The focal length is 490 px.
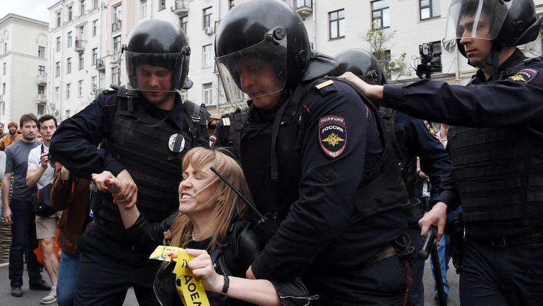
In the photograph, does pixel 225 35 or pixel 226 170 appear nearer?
pixel 225 35

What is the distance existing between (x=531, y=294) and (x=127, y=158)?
2291 millimetres

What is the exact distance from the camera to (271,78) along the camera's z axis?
205cm

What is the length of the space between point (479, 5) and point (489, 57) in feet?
0.87

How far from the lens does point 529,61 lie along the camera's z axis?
7.66ft

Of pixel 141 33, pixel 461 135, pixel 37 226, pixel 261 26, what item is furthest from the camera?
pixel 37 226

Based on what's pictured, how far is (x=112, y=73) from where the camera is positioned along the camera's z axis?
3700 centimetres

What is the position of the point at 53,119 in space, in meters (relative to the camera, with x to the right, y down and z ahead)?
(-2.79, -0.43, 6.27)

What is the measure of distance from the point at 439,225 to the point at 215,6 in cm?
2819

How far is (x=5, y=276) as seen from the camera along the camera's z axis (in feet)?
23.6

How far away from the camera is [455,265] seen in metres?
2.64

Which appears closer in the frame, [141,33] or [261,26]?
[261,26]

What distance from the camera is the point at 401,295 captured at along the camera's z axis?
6.61 feet

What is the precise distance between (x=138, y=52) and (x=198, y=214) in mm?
1215

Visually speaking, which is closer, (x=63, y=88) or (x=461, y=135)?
(x=461, y=135)

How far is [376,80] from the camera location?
3.95 m

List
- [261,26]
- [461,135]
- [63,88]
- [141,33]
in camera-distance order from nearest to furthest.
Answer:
1. [261,26]
2. [461,135]
3. [141,33]
4. [63,88]

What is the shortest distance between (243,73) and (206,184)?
0.70 m

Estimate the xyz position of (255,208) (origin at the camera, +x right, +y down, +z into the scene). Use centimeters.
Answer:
(-7, 23, 207)

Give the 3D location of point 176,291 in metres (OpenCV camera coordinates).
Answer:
(-0.45, 0.65, 2.31)

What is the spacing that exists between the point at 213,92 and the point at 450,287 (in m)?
24.2

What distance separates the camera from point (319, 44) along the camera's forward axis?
23625mm

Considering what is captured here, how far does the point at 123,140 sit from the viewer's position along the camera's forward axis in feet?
9.93
